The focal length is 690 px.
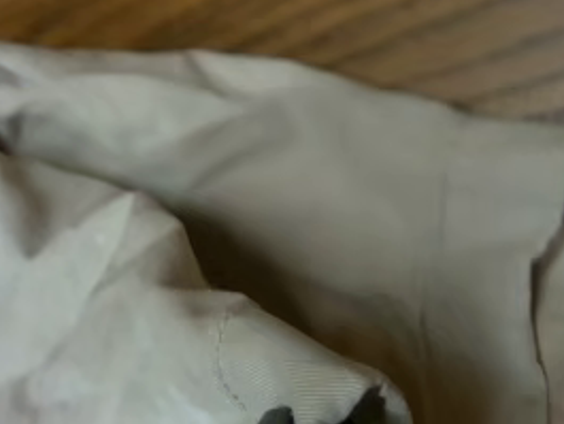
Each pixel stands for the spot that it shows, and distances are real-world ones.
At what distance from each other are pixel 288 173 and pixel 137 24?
0.263 feet

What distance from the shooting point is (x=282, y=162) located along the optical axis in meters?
0.18

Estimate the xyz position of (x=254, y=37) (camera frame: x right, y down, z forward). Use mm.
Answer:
(-8, -49, 194)

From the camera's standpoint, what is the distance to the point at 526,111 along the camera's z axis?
0.505 feet

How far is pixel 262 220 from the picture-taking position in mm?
180

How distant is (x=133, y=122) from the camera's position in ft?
0.63

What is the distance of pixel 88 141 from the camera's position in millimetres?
201

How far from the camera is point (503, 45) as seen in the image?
0.514 ft

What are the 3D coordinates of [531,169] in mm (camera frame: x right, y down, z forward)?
(55, -9, 150)

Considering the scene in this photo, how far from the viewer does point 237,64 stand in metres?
0.19

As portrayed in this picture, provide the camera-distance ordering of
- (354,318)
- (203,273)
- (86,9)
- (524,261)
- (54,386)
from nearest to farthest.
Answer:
(524,261), (354,318), (203,273), (54,386), (86,9)

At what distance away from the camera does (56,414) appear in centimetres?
21.1

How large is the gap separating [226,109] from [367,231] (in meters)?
0.05

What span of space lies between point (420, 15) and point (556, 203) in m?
0.06

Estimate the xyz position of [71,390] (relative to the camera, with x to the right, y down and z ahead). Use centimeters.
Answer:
(-6.2, 5.3, 20.6)

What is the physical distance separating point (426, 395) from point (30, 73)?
0.14 metres

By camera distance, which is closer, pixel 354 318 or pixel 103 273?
pixel 354 318

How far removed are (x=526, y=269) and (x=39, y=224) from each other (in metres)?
0.14

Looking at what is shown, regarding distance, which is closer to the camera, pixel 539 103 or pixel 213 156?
pixel 539 103

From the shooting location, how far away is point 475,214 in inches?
6.08

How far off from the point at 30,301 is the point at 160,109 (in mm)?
73

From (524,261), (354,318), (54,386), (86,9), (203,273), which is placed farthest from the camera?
(86,9)

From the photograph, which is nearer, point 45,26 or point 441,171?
point 441,171
